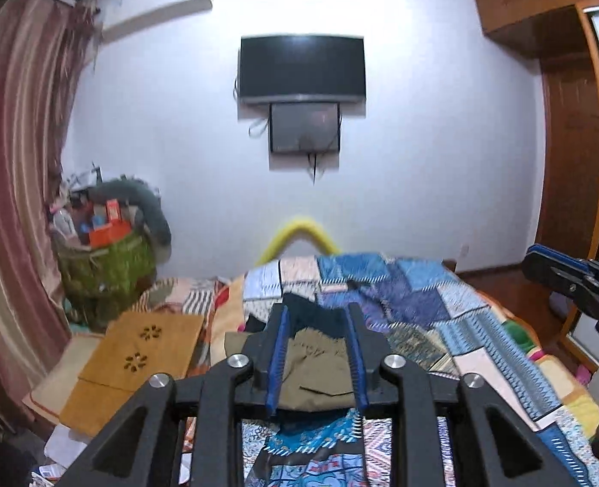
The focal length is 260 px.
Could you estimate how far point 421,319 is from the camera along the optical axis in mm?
691

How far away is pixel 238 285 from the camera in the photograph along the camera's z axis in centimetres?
89.0

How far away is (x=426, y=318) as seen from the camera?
27.06 inches

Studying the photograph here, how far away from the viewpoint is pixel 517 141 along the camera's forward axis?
1503 millimetres

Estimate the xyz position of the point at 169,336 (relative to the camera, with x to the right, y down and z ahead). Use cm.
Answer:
(-39.7, 27.8, 69.7)

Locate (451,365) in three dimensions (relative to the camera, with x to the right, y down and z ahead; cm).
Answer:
(35.0, 28.6, 49.5)

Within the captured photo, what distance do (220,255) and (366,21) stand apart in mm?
1832

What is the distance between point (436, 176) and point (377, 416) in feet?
6.070

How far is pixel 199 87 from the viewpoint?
1.328m

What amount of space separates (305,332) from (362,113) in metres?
1.373

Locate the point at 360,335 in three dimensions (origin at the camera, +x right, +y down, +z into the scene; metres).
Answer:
(0.023, 0.035, 0.094)

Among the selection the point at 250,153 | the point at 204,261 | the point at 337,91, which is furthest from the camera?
the point at 204,261

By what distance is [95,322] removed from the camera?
130.1 centimetres

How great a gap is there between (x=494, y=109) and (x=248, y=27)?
1.856 meters

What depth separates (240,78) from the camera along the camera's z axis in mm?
1272

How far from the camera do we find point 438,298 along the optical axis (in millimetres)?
735

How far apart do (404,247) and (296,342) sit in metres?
1.444

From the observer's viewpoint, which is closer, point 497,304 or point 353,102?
point 497,304

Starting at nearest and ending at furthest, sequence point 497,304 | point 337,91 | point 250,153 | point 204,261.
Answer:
point 497,304
point 337,91
point 250,153
point 204,261

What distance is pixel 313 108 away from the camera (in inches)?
53.34

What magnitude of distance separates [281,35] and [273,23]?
0.156 meters

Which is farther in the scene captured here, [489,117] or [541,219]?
[541,219]

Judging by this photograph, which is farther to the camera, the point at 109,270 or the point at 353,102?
the point at 353,102
